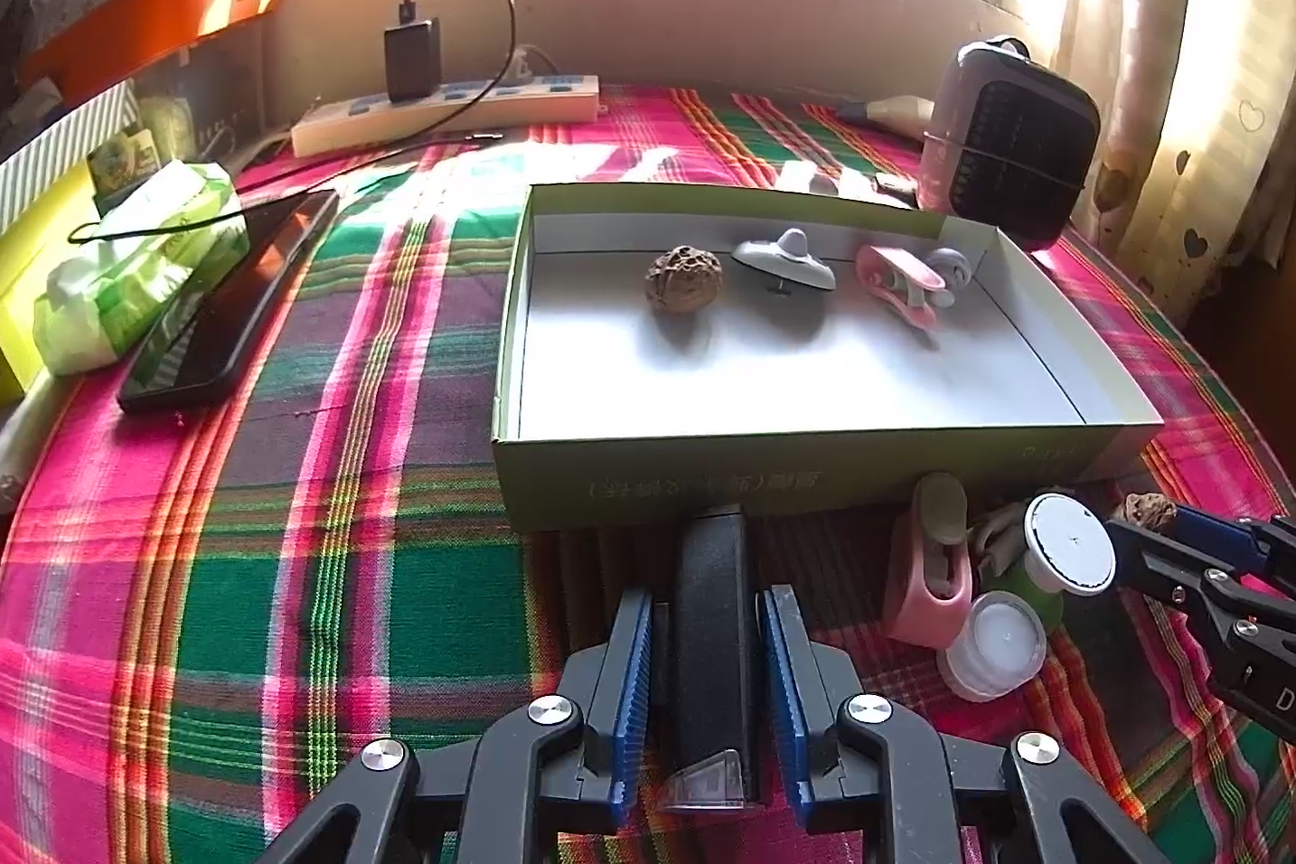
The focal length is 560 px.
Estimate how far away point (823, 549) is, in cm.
15.6
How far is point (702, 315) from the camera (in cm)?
21.3
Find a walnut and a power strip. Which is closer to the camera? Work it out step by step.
Walnut: at (682, 278), depth ≈ 19.5 cm
Power strip: at (445, 112), depth ≈ 32.2 cm
Compare the depths: 19.5 < 32.2
Closer: walnut
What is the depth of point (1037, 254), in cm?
34.3
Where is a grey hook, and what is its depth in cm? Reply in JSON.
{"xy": [785, 258], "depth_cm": 21.1}
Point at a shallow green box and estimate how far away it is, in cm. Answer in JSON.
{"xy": [797, 469], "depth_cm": 14.2}
